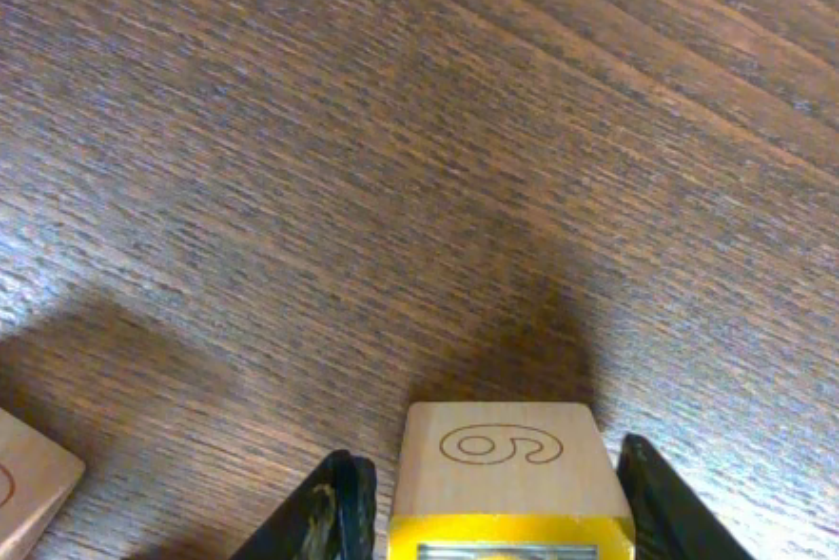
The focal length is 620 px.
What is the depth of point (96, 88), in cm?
9.3
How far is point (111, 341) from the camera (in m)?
0.103
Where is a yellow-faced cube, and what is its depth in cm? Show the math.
Location: (510, 519)
Edge pixels: (394, 503), (626, 503)
Apparent size = 626 - 394 = 232 px
Actual size: about 2.9 cm
Depth = focal length * actual size / apparent size = 620 * 2.9 / 232 = 7.8 cm
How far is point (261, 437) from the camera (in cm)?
10.7
